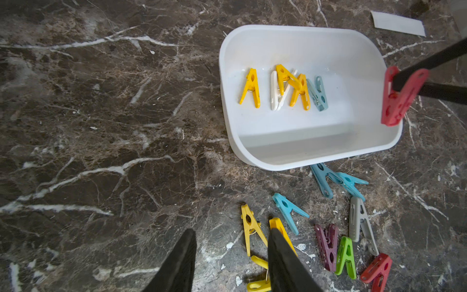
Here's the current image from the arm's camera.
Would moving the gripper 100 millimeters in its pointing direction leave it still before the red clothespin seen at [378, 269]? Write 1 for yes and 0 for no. 0
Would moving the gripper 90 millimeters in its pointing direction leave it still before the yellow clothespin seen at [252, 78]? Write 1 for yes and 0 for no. 1
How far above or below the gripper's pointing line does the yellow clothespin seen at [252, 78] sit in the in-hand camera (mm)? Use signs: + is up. +62
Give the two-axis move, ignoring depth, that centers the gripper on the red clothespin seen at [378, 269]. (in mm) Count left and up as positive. (-209, -161)
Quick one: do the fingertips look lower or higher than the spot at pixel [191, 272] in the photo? higher
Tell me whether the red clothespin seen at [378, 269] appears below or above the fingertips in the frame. below
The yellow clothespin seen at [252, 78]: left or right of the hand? right
